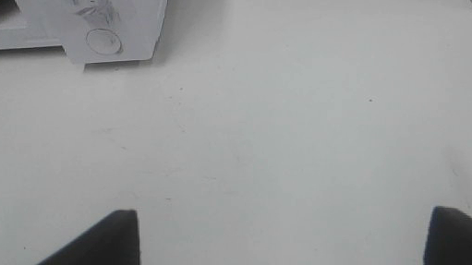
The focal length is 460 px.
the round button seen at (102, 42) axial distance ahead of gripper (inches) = 16
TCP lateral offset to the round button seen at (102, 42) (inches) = 7 to the left
